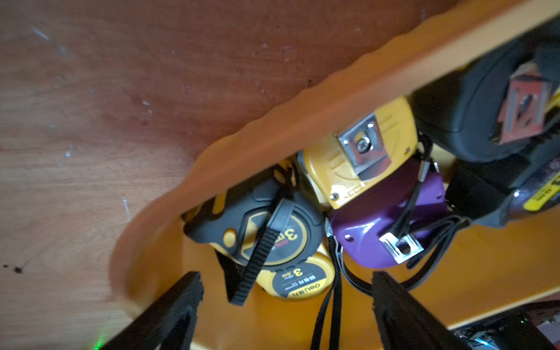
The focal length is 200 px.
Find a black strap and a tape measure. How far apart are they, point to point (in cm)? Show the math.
Black strap: at (337, 283), depth ≈ 14.0 cm
Tape measure: at (353, 158), depth ≈ 10.4 cm
Difference across the image ≈ 8.1 cm
Depth difference = 14.0 − 10.4 = 3.6 cm
Total distance = √(difference across the image² + depth difference²) = √(8.1² + 3.6²) = 8.9 cm
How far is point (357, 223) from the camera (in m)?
0.117
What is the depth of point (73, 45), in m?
0.086
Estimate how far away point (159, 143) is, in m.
0.111
